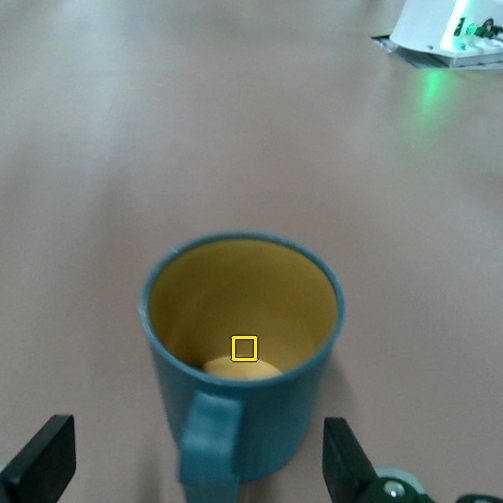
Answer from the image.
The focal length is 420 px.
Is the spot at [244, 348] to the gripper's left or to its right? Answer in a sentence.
For the spot at [244, 348], it's right.
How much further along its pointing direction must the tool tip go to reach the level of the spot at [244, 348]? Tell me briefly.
Roughly 89 mm.
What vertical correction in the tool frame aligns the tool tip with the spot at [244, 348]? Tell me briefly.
Should be 5 mm up.
